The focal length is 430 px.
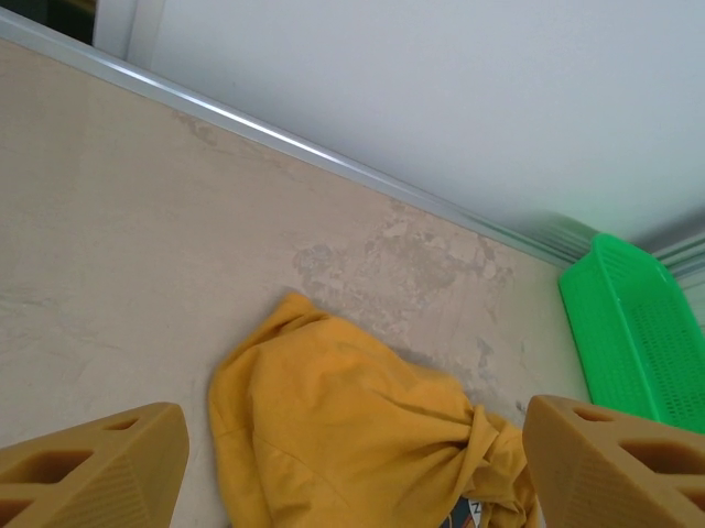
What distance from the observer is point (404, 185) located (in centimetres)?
64.3

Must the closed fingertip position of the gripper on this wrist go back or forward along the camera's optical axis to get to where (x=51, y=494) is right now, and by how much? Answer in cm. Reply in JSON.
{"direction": "back", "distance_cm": 3.5}

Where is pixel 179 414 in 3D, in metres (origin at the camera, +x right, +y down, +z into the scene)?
(-0.037, 0.033, 0.092)

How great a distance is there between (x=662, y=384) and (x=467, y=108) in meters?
0.595

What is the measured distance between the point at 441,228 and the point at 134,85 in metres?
0.432

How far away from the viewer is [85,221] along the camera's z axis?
367 mm

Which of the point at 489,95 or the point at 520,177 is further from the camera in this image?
the point at 520,177

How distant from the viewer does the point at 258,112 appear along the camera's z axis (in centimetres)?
60.2

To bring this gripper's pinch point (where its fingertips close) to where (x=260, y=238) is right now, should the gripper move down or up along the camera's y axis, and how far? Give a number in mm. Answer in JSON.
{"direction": "up", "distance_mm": 59}

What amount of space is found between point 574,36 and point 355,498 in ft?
1.792

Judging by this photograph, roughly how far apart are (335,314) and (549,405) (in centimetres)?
38.6

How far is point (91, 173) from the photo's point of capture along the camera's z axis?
389mm

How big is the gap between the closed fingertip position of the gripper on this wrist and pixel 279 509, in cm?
27.5

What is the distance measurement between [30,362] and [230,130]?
313 mm

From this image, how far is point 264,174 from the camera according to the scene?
19.65 inches

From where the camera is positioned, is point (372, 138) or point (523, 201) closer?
point (372, 138)

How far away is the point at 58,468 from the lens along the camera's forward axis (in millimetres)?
73

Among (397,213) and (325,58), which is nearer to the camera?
(325,58)

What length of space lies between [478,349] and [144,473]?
1.752 feet

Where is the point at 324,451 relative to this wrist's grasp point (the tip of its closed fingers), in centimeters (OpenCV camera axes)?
(-2.0, 11.9, 25.0)

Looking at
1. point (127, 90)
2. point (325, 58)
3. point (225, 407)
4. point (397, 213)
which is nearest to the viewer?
point (225, 407)

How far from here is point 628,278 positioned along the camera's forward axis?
0.799 m

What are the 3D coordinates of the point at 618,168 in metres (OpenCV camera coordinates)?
(0.438, -0.150, 0.689)

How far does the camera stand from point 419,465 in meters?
0.362

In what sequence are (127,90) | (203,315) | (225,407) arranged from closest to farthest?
(225,407) → (203,315) → (127,90)

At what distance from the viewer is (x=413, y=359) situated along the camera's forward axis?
1.626 ft

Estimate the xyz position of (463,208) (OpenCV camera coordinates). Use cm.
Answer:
(20.9, -9.6, 78.0)
